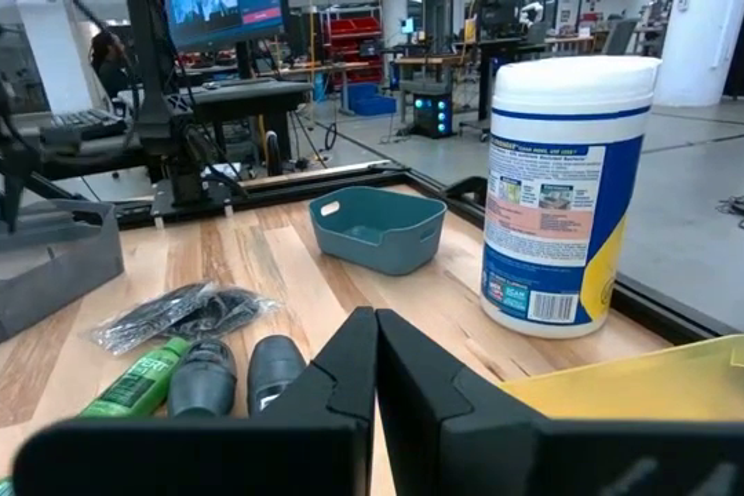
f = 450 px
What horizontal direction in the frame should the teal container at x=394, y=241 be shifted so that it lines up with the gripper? Left
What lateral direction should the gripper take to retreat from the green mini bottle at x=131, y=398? Right
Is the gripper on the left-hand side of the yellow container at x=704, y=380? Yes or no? Yes
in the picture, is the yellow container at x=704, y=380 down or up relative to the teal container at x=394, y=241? Down
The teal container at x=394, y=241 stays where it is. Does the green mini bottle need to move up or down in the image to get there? Up
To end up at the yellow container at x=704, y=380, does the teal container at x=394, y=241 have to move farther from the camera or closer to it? Closer
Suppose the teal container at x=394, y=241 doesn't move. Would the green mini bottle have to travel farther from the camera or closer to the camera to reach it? Farther
